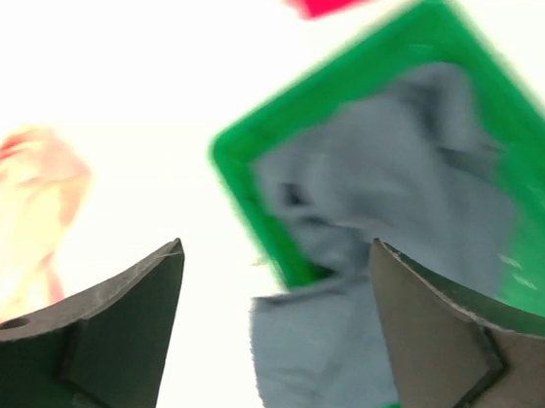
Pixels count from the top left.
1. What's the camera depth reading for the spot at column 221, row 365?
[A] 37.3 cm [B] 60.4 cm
A
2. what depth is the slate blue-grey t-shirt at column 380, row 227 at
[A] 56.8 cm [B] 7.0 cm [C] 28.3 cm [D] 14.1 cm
C
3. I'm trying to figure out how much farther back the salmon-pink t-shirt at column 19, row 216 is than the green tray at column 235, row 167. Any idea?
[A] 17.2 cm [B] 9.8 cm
B
